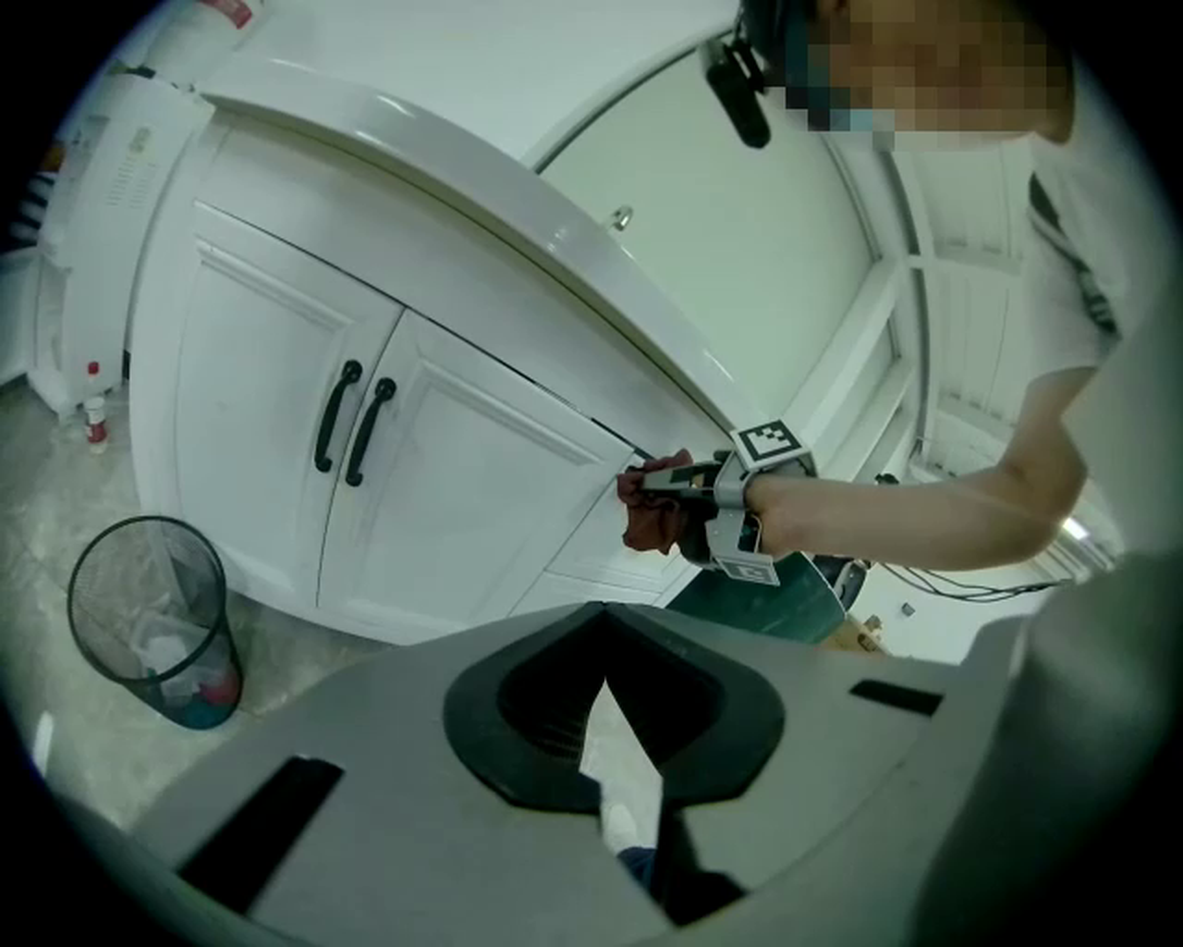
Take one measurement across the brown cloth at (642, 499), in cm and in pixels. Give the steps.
True size: about 6.8 cm
Endpoints: (620, 498), (677, 502)
Size in pixels = sqrt((677 - 620)^2 + (502 - 498)^2) = 57 px
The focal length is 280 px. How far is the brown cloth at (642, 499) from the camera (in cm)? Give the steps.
Distance = focal length * true size / size in pixels = 280 * 6.8 / 57 = 33.4 cm
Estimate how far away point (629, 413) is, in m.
0.32
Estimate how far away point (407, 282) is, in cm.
18.1
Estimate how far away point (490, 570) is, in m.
0.36
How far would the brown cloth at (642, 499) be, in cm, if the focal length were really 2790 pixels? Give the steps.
Distance = focal length * true size / size in pixels = 2790 * 6.8 / 57 = 332.8 cm
